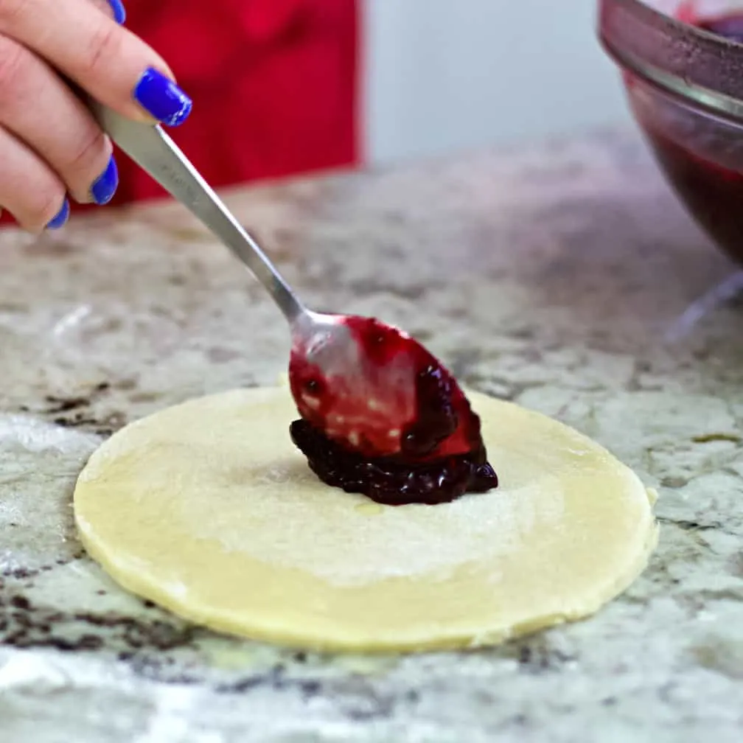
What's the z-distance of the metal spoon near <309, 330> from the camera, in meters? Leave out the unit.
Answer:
0.430
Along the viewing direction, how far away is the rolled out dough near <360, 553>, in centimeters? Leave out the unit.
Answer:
39.6
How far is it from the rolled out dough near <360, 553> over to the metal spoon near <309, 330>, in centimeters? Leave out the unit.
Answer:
6.1
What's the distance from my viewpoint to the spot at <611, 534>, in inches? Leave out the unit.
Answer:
16.0
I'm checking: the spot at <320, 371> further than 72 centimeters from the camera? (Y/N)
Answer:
N
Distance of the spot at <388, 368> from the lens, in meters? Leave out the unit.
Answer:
0.414
